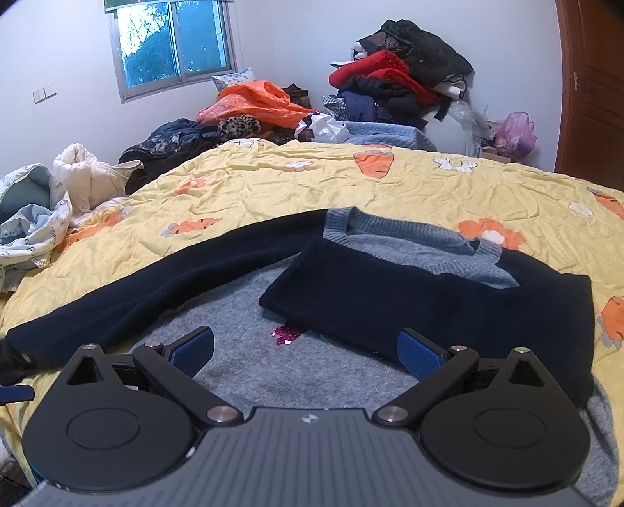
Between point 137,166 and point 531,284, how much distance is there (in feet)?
2.977

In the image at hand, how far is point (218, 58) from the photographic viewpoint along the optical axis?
207.4cm

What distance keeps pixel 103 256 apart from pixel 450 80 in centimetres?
205.5

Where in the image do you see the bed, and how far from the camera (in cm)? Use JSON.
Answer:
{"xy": [410, 187], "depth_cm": 46.9}

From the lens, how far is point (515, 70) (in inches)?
53.21

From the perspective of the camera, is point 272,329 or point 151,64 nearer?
point 272,329

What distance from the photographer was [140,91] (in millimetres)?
1638

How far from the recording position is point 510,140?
1.440m

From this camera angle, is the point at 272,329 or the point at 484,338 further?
the point at 272,329

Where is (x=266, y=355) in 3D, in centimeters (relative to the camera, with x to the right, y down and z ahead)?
(-3.3, 7.5, 22.0)

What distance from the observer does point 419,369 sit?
0.104 metres

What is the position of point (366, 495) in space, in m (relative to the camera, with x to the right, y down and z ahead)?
(0.009, 0.037, 0.034)

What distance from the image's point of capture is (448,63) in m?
1.502

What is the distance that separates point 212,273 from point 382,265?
16.7cm

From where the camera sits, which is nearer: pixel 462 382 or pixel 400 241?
pixel 462 382

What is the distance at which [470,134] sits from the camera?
1.484 m

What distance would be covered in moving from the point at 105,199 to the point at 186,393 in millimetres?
849

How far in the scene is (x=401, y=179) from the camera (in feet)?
1.644
